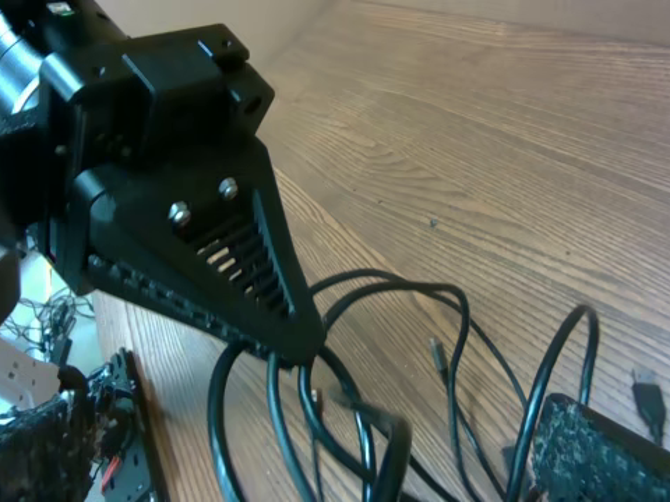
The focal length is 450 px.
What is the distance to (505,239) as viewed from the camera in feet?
1.53

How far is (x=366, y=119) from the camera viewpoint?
700 mm

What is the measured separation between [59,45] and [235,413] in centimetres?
46.1

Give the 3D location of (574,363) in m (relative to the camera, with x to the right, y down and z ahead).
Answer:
(0.196, 0.092, 0.374)

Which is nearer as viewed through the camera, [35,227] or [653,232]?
[35,227]

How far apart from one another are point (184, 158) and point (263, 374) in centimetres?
43.0

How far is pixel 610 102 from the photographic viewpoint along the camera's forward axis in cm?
48.9

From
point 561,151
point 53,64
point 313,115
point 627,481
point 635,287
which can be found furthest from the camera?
point 313,115

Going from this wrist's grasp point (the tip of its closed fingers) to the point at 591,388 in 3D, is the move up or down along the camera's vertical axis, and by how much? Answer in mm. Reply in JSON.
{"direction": "down", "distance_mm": 73}

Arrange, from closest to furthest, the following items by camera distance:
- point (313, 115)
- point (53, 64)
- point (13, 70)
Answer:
point (53, 64) → point (13, 70) → point (313, 115)

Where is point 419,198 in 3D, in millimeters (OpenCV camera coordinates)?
(103, -64, 557)

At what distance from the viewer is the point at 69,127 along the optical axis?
11.9 cm

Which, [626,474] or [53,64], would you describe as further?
[53,64]

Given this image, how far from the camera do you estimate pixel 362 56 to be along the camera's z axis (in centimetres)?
80.9

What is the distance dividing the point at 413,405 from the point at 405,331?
0.08 m

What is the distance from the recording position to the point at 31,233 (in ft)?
0.50

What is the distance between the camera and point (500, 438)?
1.218ft

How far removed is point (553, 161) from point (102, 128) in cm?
47.5

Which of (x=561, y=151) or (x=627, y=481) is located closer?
(x=627, y=481)

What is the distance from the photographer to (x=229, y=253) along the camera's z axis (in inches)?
5.95

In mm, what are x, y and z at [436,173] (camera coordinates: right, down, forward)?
(125, -96, 565)

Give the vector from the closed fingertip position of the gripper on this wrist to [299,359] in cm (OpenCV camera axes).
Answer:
(-0.9, 0.1, 5.4)

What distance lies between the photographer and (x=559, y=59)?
560mm

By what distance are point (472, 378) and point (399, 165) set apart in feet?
1.00

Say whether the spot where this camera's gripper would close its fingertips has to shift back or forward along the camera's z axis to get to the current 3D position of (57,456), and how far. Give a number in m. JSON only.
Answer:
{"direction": "back", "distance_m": 0.018}

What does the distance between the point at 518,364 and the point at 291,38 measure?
87.2cm

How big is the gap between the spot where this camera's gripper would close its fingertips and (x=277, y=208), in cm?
8.6
